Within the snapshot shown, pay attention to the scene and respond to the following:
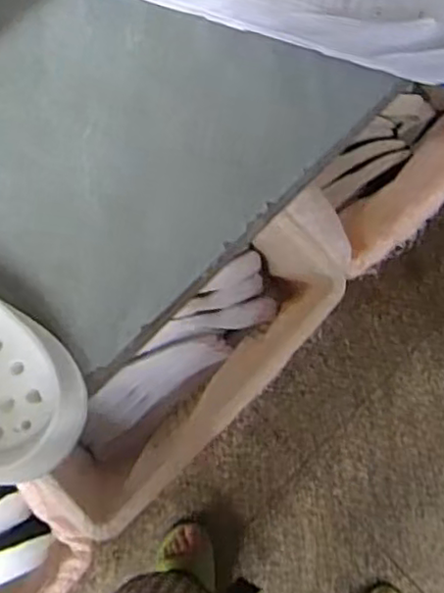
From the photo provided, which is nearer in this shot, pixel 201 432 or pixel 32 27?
pixel 32 27

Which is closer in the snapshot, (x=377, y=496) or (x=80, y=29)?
(x=80, y=29)

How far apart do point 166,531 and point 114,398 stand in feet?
1.389

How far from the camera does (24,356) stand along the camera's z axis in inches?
15.67

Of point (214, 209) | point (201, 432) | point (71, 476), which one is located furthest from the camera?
point (71, 476)

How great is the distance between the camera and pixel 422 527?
4.262 feet

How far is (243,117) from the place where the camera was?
44.9 cm

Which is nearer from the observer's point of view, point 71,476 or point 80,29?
point 80,29

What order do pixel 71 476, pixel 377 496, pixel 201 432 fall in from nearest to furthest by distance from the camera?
pixel 201 432
pixel 71 476
pixel 377 496

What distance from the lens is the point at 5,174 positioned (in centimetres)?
44.5

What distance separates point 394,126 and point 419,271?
380 mm

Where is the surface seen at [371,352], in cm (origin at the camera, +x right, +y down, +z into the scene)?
(32.0, 11.6, 135.9)

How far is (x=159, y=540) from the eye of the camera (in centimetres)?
131.1

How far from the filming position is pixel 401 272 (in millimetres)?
1388

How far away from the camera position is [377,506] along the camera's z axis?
130.8cm

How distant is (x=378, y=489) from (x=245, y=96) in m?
1.056

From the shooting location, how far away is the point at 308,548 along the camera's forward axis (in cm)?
131.3

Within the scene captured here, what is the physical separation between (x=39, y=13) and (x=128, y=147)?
13.0 centimetres

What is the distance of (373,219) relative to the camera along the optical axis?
0.909 meters

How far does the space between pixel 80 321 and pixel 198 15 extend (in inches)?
9.41

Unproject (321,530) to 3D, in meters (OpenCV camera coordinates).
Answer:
(0.201, 0.459, 1.317)

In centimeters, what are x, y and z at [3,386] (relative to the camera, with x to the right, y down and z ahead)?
(-13.0, 5.2, 39.5)

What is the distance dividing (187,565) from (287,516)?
21.4cm
